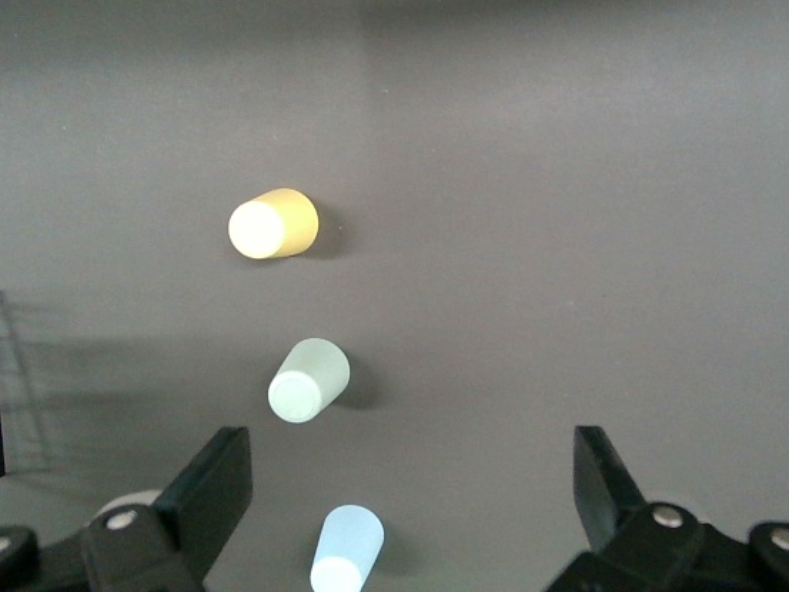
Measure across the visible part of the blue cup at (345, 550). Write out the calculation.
True size ~ 6.8 cm
Opposite edges: (318, 543), (376, 559)
Apparent size = sqrt((376 - 318)**2 + (559 - 543)**2) = 60 px
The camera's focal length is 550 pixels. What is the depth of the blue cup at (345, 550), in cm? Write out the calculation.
Distance = focal length * true size / apparent size = 550 * 6.8 / 60 = 62.3 cm
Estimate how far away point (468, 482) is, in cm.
65.5
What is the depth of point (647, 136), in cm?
58.2
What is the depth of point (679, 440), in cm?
62.9
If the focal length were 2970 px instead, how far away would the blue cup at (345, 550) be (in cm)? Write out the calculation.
Distance = focal length * true size / apparent size = 2970 * 6.8 / 60 = 336.6 cm
